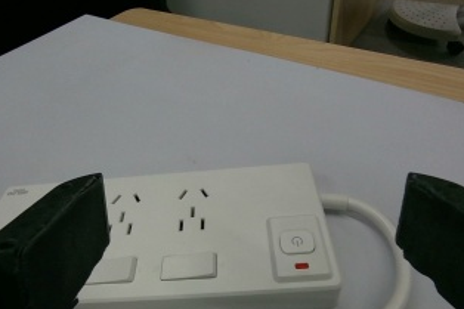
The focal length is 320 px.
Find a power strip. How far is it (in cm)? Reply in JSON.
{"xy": [220, 249], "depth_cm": 17.4}
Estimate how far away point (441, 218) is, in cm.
7.7
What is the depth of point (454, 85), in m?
0.323
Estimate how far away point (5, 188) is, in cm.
26.0
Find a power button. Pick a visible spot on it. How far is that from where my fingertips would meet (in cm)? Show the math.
Where the fingertips would meet: at (249, 182), depth: about 11.2 cm
Power button: at (297, 243), depth: about 16.9 cm
Ahead = object depth - fingertip depth = 16.9 - 11.2 = 5.7 cm
Right of the fingertips: about 3.0 cm
Down from the fingertips: about 3.5 cm
Distance = sqrt(ahead^2 + right^2 + down^2) = sqrt(5.7^2 + 3.0^2 + 3.5^2) = 7.3 cm
